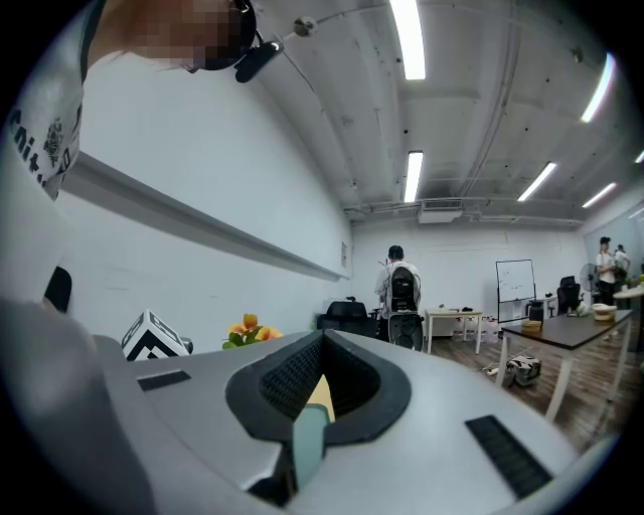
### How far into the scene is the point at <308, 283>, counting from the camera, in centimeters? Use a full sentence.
Relative to the camera, the point at <308, 283> sits at a depth of 220.8 centimeters.

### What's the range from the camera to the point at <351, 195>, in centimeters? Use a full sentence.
Measured from the camera, the point at <351, 195> is 313.7 centimeters away.

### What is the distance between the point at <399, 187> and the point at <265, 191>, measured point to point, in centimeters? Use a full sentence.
The segment joining the point at <399, 187> and the point at <265, 191> has a length of 266.7 centimeters.

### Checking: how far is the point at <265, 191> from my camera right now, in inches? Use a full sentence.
Measured from the camera, the point at <265, 191> is 49.9 inches away.

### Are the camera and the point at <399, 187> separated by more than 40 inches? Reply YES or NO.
YES

